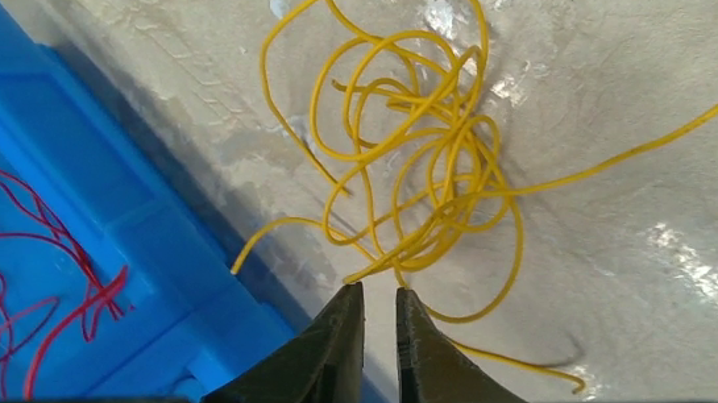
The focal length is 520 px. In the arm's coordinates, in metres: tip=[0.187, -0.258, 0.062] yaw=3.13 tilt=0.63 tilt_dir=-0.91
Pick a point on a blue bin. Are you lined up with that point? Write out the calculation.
Blue bin: pixel (149, 241)
Spot straight below the gripper: (434, 244)
Gap right in the picture ≈ -0.093 m
Gap up in the picture ≈ 0.000 m
Picture right, in the arm's axes = (cos(yaw), sin(yaw)) = (cos(3.13), sin(3.13)) = (-1.000, 0.012)
Picture up, in the arm's axes = (-sin(yaw), cos(yaw)) = (-0.012, -1.000)
Move = gap right × picture right + gap up × picture up = -0.093 × (-1.000, 0.012) + 0.000 × (-0.012, -1.000) = (0.093, -0.001) m
New position = tip + move = (0.187, -0.258) + (0.093, -0.001) = (0.280, -0.259) m
Length of the move = √(0.093² + (-0.001)²) = 0.093 m
Lined up (within 0.02 m)? 0.093 ≥ 0.02, so no
